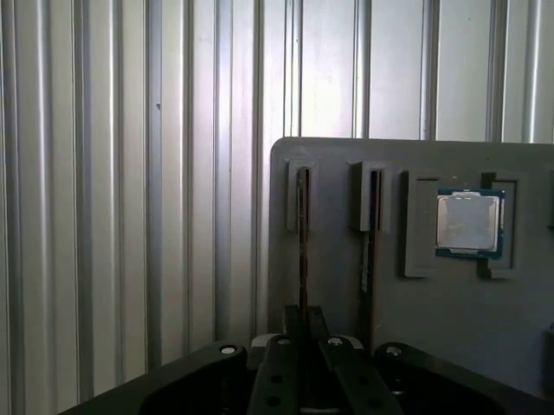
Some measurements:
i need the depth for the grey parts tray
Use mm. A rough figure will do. 194 millimeters
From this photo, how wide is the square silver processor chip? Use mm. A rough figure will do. 33 millimeters
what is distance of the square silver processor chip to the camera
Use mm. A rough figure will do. 182 millimeters
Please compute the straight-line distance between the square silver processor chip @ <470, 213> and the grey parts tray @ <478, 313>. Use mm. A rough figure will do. 60 millimeters
